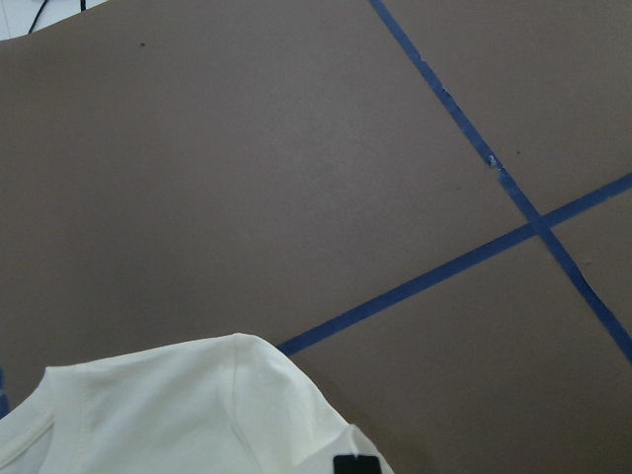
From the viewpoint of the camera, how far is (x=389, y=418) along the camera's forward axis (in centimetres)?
28.8

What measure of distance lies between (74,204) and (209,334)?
16.5 cm

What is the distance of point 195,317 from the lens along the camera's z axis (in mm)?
328

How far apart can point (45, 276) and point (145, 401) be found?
13.2 cm

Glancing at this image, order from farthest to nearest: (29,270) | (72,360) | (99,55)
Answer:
(99,55) → (29,270) → (72,360)

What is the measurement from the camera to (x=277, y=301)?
1.070 ft

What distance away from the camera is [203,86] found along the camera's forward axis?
41.0 cm

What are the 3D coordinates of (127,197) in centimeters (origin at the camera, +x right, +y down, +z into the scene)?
(-15.5, -3.1, 37.3)

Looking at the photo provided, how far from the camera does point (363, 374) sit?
0.986 feet

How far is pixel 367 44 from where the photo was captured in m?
0.407

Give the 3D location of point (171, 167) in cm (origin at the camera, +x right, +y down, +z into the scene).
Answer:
(-12.1, -5.7, 38.0)

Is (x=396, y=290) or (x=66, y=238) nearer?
(x=396, y=290)

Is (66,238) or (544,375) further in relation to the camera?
(66,238)

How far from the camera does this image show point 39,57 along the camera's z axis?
17.59 inches

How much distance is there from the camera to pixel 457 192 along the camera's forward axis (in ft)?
1.127

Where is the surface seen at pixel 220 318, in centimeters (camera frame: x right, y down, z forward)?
(-6.9, 5.9, 32.6)

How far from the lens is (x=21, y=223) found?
1.229ft

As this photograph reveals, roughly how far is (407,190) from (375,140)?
5.1 centimetres

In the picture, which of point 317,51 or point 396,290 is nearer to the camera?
point 396,290

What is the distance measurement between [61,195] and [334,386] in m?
0.273

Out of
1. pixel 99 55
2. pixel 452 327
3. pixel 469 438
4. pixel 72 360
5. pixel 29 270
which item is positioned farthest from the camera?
pixel 99 55

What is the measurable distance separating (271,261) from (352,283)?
6.2 centimetres

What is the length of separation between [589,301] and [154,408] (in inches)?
11.73
